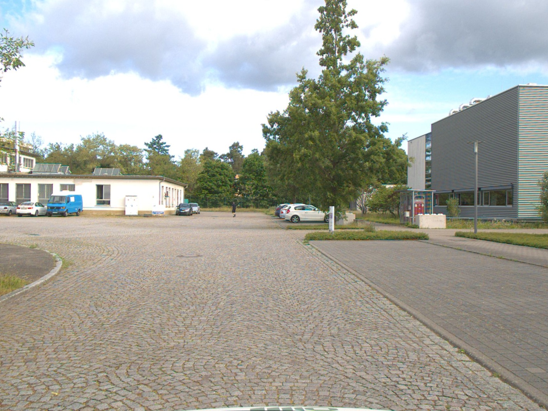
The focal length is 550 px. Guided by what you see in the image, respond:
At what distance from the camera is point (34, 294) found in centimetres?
944

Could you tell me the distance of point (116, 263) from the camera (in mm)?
14727

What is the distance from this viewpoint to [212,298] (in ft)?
29.5

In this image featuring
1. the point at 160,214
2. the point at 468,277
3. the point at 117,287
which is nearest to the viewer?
the point at 117,287

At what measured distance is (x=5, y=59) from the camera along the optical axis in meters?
6.15

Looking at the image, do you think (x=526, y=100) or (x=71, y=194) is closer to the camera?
(x=526, y=100)

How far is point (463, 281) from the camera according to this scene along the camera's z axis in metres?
10.9

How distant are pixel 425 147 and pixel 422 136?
1.52m

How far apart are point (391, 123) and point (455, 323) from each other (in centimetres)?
2871

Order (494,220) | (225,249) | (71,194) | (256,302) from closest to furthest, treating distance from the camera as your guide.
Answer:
1. (256,302)
2. (225,249)
3. (494,220)
4. (71,194)

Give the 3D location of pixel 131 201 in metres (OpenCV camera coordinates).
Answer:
(-15.71, -0.45, 60.71)

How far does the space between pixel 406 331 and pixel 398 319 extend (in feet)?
2.14

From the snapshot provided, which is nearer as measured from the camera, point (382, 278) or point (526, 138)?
point (382, 278)

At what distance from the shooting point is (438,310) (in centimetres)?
806

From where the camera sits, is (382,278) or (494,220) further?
(494,220)

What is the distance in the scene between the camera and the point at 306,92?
3129 centimetres

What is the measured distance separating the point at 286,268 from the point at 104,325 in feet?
22.0

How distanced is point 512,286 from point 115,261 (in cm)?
1015

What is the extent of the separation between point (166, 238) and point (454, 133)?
3027 cm

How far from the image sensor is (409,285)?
10.5m

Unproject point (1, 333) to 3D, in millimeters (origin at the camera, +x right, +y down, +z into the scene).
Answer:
(-3309, 1477, 6666)

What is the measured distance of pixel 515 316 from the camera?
7561 mm

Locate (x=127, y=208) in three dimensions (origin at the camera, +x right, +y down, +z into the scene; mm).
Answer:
(-16104, 316, 60676)
